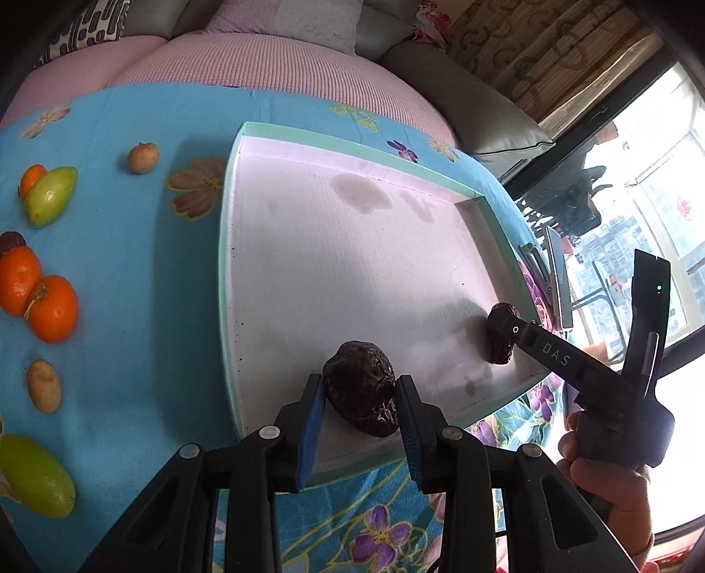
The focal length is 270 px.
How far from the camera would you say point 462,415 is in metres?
0.176

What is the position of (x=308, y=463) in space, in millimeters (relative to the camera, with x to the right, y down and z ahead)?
(-15, 49, 76)

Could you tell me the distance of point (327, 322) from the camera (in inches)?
6.18

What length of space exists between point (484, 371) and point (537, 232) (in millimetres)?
1315

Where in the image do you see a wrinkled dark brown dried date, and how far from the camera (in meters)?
[361,388], 0.114 meters

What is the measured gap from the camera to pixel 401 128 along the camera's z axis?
0.346m

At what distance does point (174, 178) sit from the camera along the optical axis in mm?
147

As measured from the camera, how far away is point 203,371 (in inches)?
4.53

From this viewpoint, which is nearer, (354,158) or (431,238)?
(354,158)

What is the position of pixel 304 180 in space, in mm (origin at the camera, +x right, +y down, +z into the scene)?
(-42, -103, 195)

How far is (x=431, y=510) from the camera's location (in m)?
0.134

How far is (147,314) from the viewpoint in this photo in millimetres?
110

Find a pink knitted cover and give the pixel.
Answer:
(247, 61)

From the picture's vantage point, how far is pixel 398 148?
305 millimetres

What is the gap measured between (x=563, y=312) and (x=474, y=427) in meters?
0.273

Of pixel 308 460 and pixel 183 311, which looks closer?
pixel 308 460

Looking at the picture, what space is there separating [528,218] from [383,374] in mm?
1484

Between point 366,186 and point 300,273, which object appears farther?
point 366,186

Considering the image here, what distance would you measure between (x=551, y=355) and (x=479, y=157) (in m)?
0.574
